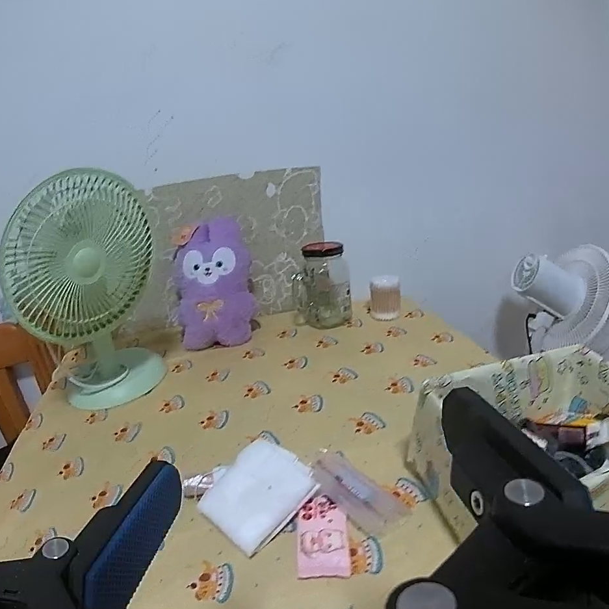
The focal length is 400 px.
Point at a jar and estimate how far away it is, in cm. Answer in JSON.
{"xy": [323, 281], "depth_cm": 67.2}
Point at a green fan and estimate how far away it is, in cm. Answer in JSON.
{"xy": [78, 248], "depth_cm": 37.4}
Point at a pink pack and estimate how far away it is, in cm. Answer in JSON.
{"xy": [323, 554], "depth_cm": 27.8}
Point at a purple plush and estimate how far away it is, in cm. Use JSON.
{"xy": [211, 266], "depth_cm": 63.0}
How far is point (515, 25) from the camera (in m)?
0.668
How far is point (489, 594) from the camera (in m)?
0.046
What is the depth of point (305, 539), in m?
0.291
